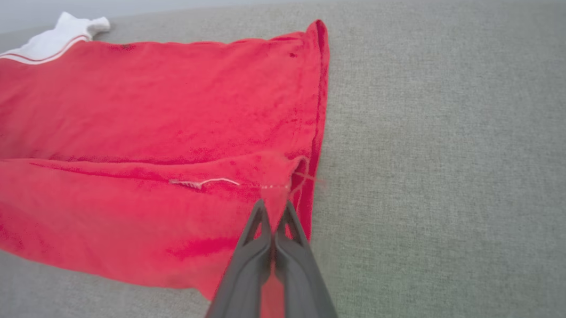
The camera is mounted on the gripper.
which is deeper point x=463, y=44 or point x=480, y=157
point x=463, y=44
